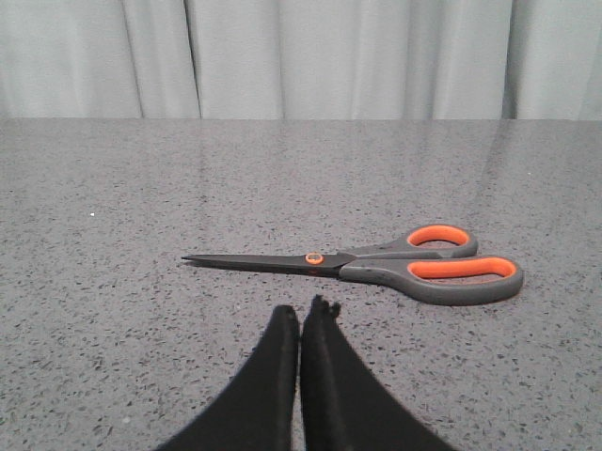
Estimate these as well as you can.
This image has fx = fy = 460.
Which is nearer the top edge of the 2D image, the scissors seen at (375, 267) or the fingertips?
The scissors seen at (375, 267) is nearer the top of the 2D image than the fingertips.
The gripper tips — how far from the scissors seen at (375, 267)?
Close to 16.4cm.
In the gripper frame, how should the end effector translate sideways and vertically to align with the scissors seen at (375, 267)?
Move the gripper 4.6cm right and 5.8cm down.
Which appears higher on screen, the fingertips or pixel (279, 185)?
Pixel (279, 185) is higher in the shot.
